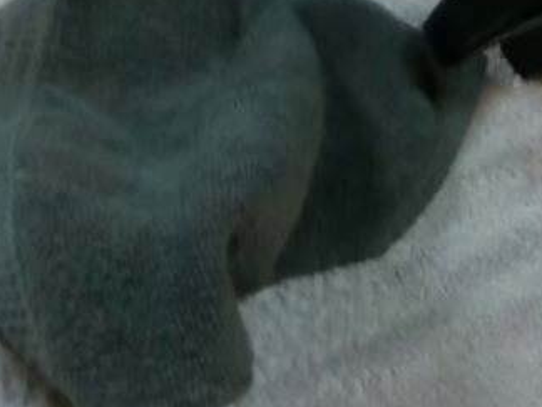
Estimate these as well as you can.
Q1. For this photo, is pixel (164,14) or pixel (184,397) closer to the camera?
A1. Pixel (184,397).

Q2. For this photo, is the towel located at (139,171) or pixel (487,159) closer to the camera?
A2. The towel located at (139,171).

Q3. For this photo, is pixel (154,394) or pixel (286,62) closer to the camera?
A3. Pixel (154,394).

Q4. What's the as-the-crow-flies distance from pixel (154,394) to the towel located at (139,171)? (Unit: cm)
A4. Approx. 8.9cm.

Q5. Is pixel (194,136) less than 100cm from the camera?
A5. Yes.

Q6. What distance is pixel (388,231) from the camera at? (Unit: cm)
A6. Approx. 41.9cm.

